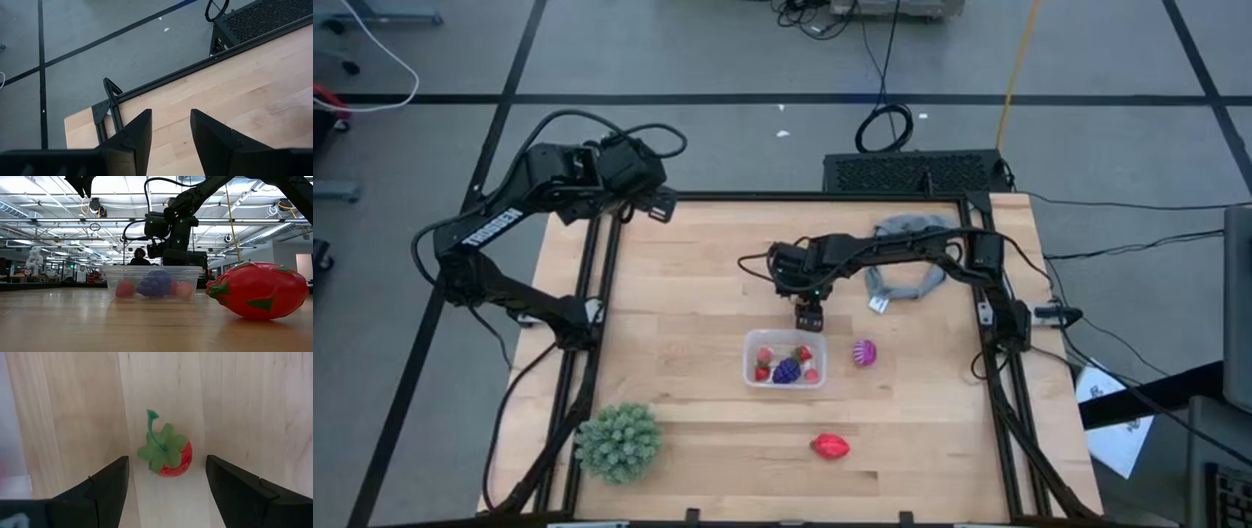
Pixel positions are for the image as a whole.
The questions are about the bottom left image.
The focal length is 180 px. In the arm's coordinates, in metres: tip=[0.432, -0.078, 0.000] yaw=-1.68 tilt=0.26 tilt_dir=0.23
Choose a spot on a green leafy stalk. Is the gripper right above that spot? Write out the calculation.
Green leafy stalk: at (169, 458)
Spot straight below the gripper: (167, 461)
Offset right in the picture ≈ 0.001 m
Offset up in the picture ≈ 0.002 m
Picture right, in the arm's axes = (cos(yaw), sin(yaw)) = (cos(-1.68), sin(-1.68)) = (-0.109, -0.994)
Picture up, in the arm's axes = (-sin(yaw), cos(yaw)) = (0.994, -0.109)
Move = offset right × picture right + offset up × picture up = 0.001 × (-0.109, -0.994) + 0.002 × (0.994, -0.109) = (0.002, -0.001) m
Goal = tip + move = (0.432, -0.078) + (0.002, -0.001) = (0.434, -0.079) m
Distance to move = √(0.002² + (-0.001)²) = 0.002 m
Lined up (within 0.02 m)? 0.002 < 0.02, so yes
